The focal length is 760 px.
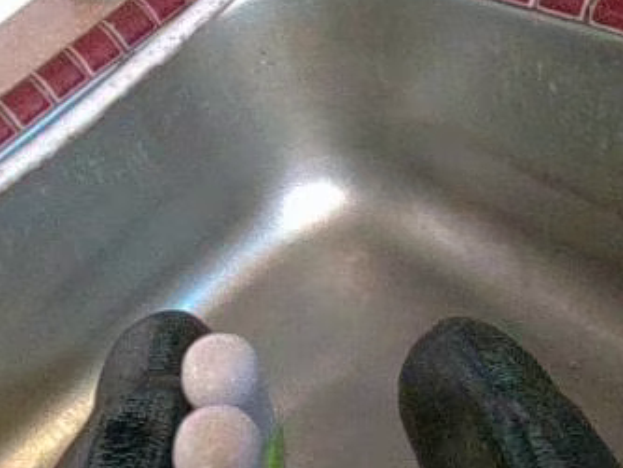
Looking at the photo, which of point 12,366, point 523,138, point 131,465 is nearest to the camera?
point 131,465

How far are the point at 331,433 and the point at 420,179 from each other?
0.13m

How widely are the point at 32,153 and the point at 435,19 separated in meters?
0.17

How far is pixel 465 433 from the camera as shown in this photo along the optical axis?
80 mm

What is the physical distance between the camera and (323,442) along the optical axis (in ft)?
1.13

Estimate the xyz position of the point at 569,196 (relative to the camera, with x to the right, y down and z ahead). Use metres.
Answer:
(0.101, -0.014, 0.306)

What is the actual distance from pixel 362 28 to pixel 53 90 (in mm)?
132

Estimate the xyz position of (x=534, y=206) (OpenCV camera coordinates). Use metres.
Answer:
(0.093, -0.011, 0.327)

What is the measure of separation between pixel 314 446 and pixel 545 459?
289 mm

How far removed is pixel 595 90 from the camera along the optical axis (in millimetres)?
262

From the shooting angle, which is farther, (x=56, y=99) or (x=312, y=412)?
(x=312, y=412)

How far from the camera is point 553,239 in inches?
13.05

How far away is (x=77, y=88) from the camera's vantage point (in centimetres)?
31.3

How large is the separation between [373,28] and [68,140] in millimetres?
134

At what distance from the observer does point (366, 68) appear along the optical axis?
0.34 metres

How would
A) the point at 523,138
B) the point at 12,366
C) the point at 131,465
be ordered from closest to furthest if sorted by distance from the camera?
the point at 131,465 → the point at 523,138 → the point at 12,366

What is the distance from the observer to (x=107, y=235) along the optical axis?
1.147 feet

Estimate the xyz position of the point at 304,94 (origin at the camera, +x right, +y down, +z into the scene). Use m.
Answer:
(-0.004, -0.065, 0.361)

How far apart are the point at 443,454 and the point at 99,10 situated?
301 mm

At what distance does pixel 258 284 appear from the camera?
404mm

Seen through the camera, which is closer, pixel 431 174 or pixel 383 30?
pixel 383 30

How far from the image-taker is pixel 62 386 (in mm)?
370

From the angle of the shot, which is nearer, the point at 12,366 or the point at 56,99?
the point at 56,99
